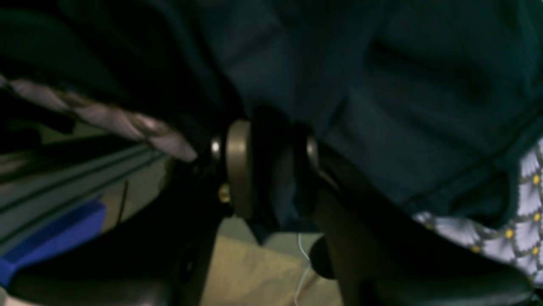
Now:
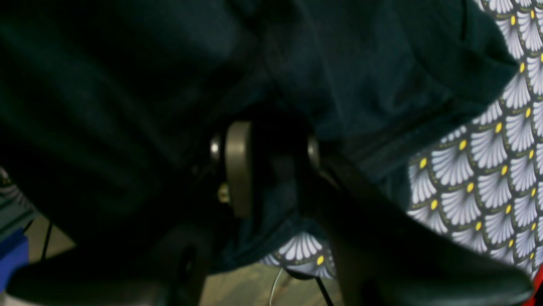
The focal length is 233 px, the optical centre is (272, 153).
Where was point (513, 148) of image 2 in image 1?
out of view
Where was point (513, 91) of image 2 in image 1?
out of view
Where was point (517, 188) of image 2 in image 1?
out of view
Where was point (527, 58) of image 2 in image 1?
out of view
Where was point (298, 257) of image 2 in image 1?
hidden
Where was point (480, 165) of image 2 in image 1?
out of view
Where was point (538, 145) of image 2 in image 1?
out of view
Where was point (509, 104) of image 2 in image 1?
out of view
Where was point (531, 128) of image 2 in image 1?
out of view
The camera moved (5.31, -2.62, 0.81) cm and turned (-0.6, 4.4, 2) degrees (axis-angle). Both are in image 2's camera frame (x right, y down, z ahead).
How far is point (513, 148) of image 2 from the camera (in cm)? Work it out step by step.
In image 1: out of view, so can't triangulate
Depth ≈ 14.8 cm
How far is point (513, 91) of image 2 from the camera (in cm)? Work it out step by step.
In image 1: out of view, so can't triangulate
Depth ≈ 13.8 cm
